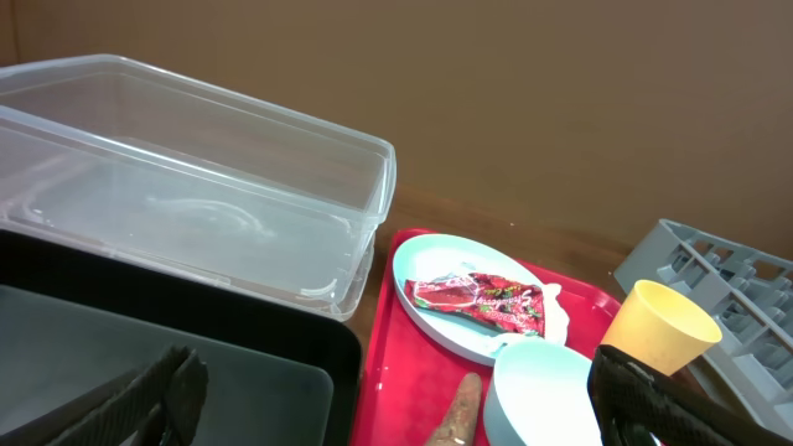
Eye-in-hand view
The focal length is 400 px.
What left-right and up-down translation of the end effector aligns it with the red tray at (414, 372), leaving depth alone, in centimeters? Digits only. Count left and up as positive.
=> -1.4, -17.0
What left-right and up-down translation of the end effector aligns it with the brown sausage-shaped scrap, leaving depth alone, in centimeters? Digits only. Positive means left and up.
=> -3.6, -15.8
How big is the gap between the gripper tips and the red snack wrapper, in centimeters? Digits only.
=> 29.5
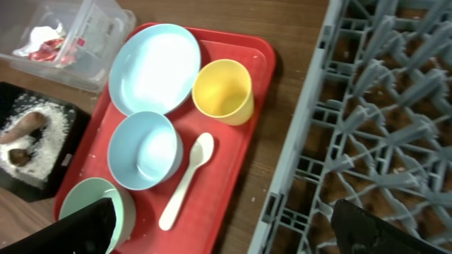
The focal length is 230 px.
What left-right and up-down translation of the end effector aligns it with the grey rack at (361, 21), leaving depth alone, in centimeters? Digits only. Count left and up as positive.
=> -19.3, +7.3
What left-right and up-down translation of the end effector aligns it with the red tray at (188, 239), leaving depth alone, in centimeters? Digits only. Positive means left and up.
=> +5.1, -21.2
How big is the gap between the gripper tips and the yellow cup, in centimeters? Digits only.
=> 25.8
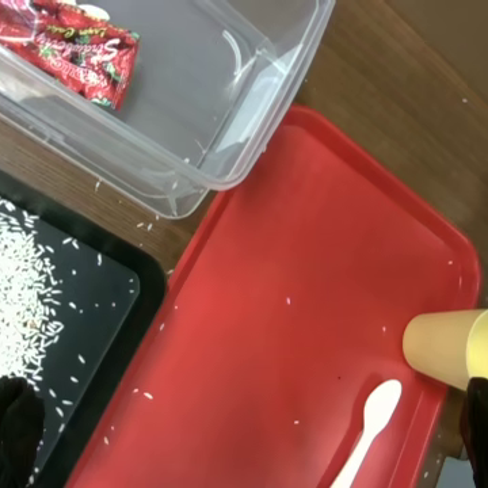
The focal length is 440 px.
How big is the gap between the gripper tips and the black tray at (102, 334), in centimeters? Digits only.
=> 24.5
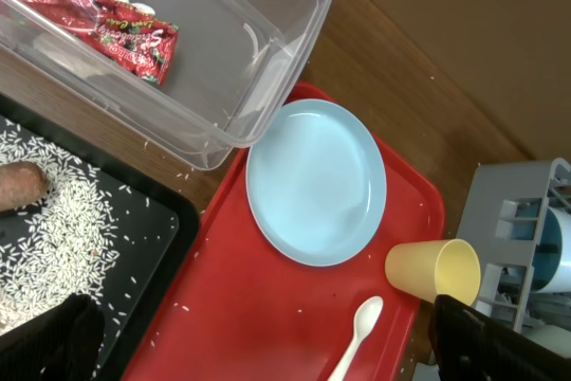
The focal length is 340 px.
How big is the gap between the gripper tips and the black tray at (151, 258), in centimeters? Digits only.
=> 24.5
